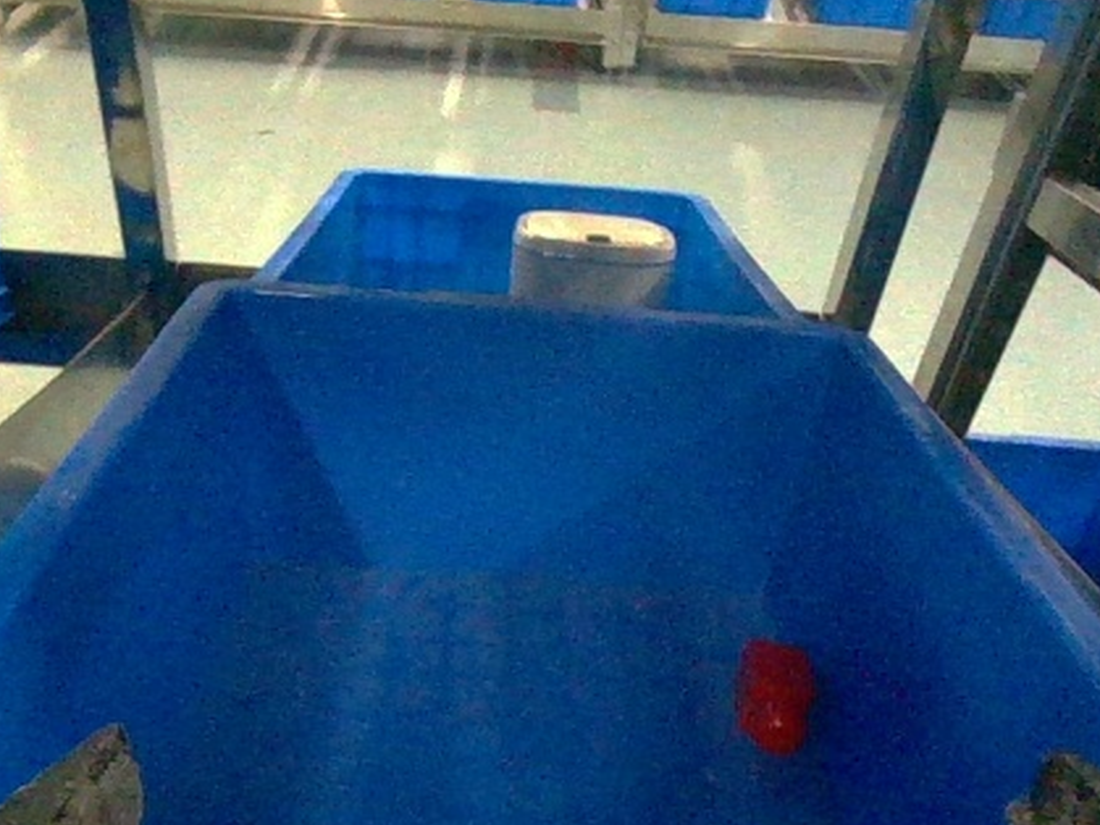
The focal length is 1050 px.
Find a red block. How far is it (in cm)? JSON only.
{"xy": [778, 692], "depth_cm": 52.1}
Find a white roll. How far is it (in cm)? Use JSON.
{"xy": [589, 253], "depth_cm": 82.9}
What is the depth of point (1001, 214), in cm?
90.4
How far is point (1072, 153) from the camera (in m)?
0.855
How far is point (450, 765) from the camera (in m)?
0.507
